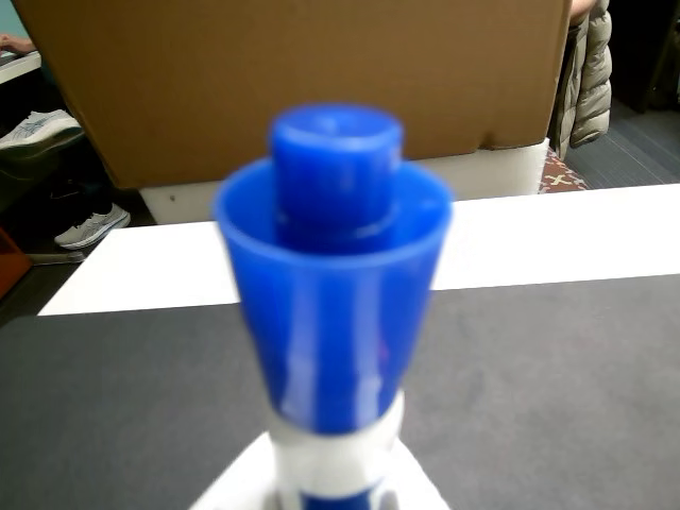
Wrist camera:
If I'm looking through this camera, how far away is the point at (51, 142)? 1147 millimeters.
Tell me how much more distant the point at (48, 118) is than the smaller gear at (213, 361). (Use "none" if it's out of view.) none
